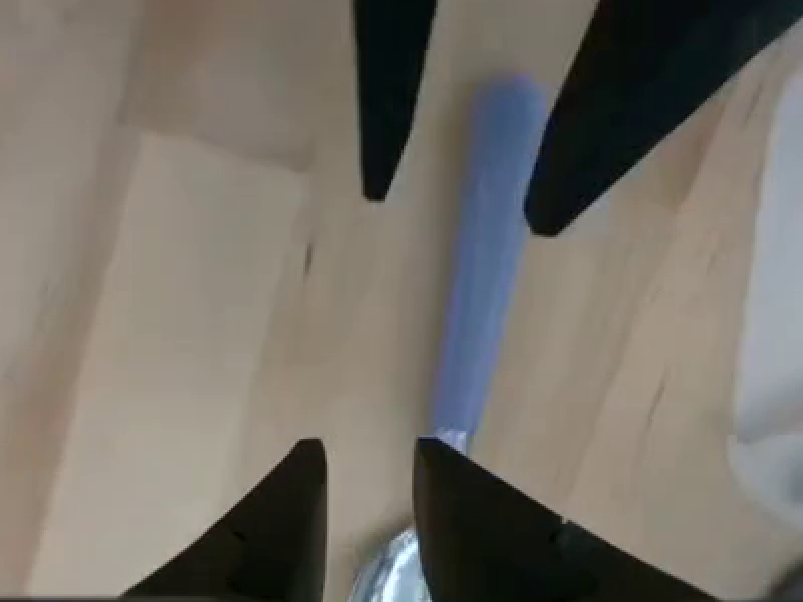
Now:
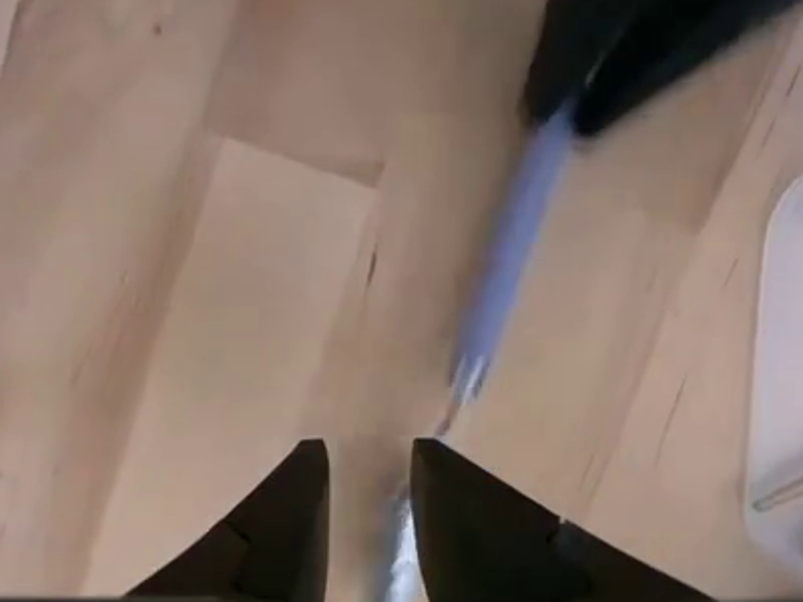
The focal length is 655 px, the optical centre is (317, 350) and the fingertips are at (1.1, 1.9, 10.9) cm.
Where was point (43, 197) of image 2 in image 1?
out of view
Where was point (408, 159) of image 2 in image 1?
[339, 144]
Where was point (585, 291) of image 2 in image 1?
[551, 274]
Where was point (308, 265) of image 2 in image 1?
[240, 258]
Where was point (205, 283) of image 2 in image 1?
[135, 281]
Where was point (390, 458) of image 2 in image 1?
[346, 448]
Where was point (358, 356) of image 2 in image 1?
[301, 349]
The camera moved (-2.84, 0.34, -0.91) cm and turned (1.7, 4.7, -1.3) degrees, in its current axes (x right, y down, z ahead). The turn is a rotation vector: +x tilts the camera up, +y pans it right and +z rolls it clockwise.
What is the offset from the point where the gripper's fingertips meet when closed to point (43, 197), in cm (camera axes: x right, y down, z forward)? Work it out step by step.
Same point in image 1: out of view, so can't triangulate
Depth by eye ≈ 15.1 cm
Right of the camera = (x − centre x) × depth / focal length = (43 − 317) × 15.1 / 655 = -6.3 cm
Down from the camera = (y − centre y) × depth / focal length = (197 − 350) × 15.1 / 655 = -3.5 cm
Offset = (right, down, depth) − fingertips = (-6.3, -3.5, 15.1) − (1.1, 1.9, 10.9) = (-7.4, -5.4, 4.2) cm
Would closing now pinch that exact spot? no
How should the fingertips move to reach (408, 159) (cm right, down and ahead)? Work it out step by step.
Same point in image 1: (339, 144)
Lens distortion: small
With the camera's turn undone = (339, 144) rotated by (-1.7, -4.7, 1.3) degrees = (290, 165)
Disparity in x = 290 − 408 = -118 px
Pixels from centre = 290 − 317 = -27 px
Depth = (focal length × move right − pixels from centre × move ahead) / disparity = (655 × (-2.84) − (-27) × (-0.91)) / (-118) = (-1860.2 − 24.57) / (-118) = -1884.77 / (-118) = 16.0 cm
Right of the camera = (x − centre x) × depth / focal length = (408 − 317) × 16.0 / 655 = 2.2 cm
Down from the camera = (y − centre y) × depth / focal length = (159 − 350) × 16.0 / 655 = -4.7 cm
Offset = (right, down, depth) − fingertips = (2.2, -4.7, 16.0) − (1.1, 1.9, 10.9) = (1.1, -6.6, 5.1) cm
Would closing now pinch that exact spot? no
